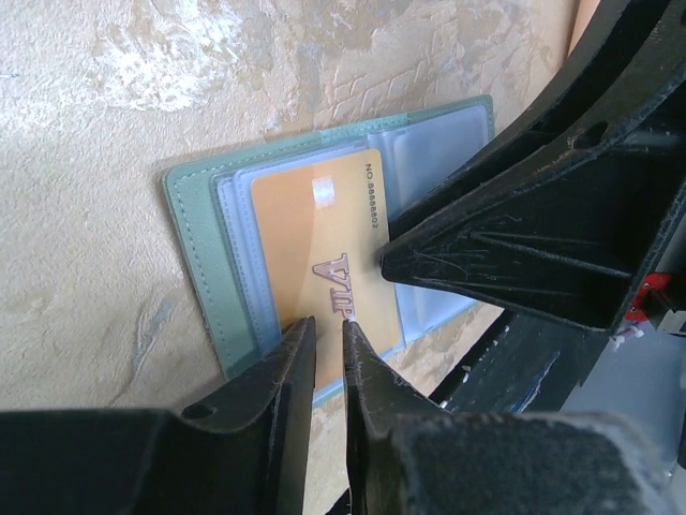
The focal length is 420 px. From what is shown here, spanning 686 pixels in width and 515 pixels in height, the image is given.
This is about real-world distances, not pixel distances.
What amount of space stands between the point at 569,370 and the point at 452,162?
226 millimetres

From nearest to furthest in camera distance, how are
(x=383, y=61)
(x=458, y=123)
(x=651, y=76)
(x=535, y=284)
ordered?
1. (x=651, y=76)
2. (x=535, y=284)
3. (x=383, y=61)
4. (x=458, y=123)

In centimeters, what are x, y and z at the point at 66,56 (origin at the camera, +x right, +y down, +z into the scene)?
(-7.1, -5.1, 10.3)

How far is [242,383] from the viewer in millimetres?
88

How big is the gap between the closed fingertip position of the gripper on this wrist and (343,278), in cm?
2.2

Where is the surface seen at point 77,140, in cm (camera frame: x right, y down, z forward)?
(-7.0, -3.1, 10.7)

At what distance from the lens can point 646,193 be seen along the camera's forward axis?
117 mm

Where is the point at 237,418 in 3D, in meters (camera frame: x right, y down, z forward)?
(-0.018, 0.026, 0.068)

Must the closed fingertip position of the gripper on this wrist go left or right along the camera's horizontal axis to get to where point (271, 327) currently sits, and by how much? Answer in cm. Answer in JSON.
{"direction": "left", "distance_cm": 1.9}

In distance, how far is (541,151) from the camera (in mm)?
125

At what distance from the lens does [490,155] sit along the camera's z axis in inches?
5.98

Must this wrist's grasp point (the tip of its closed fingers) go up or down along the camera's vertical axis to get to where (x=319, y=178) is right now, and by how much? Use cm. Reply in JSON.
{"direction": "up", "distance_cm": 5.4}

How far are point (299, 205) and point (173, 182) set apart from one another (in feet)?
0.137

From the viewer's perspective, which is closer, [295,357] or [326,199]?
[295,357]

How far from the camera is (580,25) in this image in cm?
26.1

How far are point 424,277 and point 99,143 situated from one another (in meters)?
0.108

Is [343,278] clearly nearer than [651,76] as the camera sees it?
No

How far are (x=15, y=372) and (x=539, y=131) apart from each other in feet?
0.566

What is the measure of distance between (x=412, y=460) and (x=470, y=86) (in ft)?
0.702

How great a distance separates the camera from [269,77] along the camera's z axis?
13.9 centimetres

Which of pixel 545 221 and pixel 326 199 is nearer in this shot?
pixel 545 221

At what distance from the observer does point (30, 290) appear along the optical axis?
0.104 m

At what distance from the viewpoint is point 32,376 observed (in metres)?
0.107

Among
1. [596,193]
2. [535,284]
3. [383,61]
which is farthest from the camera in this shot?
[383,61]

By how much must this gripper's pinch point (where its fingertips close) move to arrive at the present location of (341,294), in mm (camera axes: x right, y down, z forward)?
(5, -11, 14)

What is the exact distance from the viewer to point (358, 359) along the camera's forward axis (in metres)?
0.103
